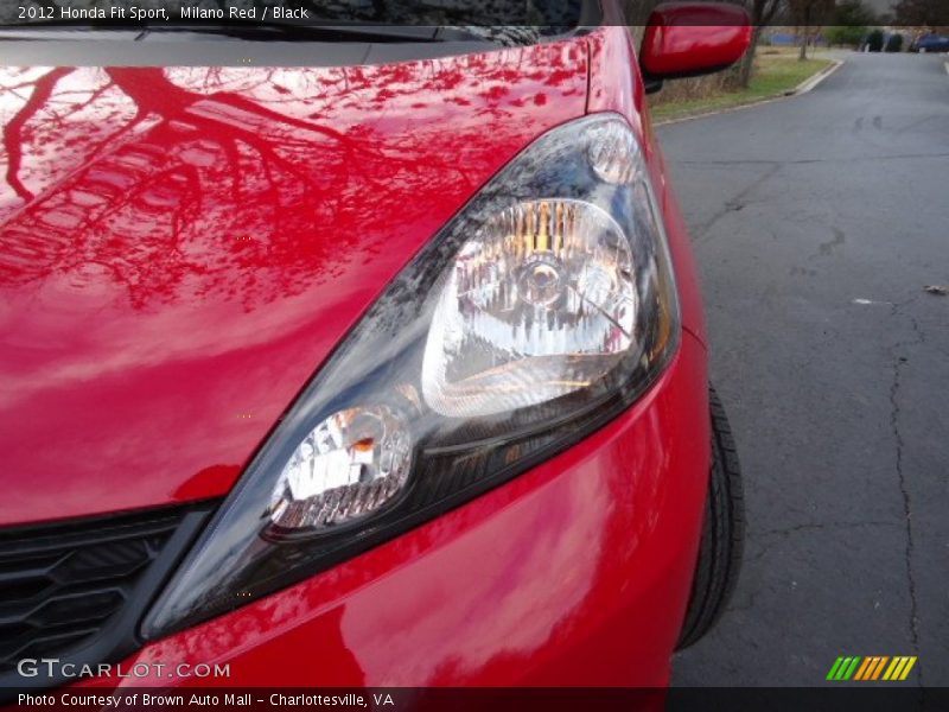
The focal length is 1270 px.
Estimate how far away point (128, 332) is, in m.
1.261
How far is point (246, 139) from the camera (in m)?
1.488
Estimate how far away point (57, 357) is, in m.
1.239
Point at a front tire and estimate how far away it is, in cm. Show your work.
Pixel: (718, 534)
Opposite edges: (696, 641), (713, 389)
Apparent size = √((713 − 696)² + (641 − 389)²) = 253 px
Actual size ≈ 34.0 cm
Distance from the camera = focal length × actual size / apparent size = 1270 × 34.0 / 253 = 170.7 cm
